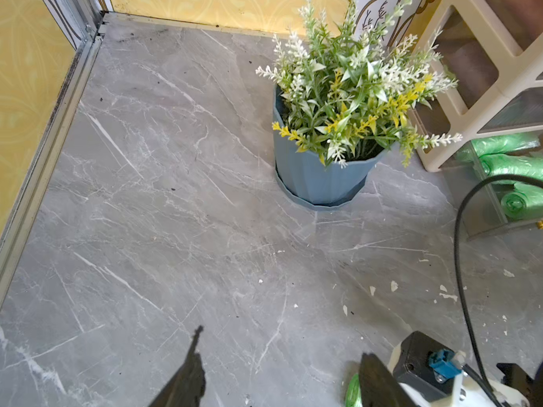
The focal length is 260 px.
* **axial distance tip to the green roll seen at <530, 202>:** 25.5cm
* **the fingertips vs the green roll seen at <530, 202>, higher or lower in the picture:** lower
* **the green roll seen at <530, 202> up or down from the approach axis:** down
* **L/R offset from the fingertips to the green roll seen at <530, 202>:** 33.0cm to the right
